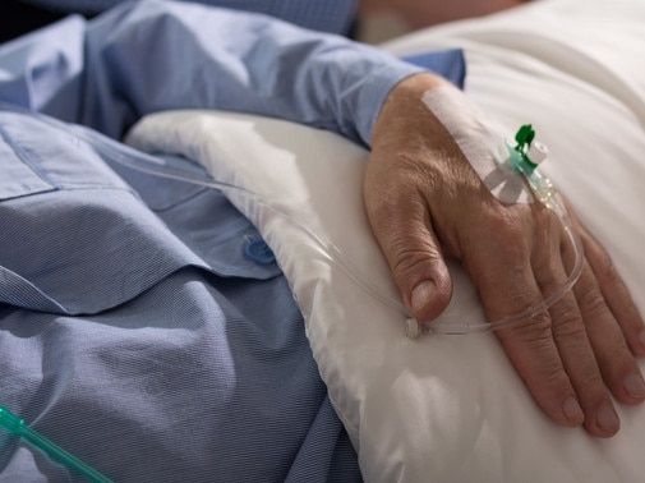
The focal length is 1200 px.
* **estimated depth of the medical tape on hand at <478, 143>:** 522 mm
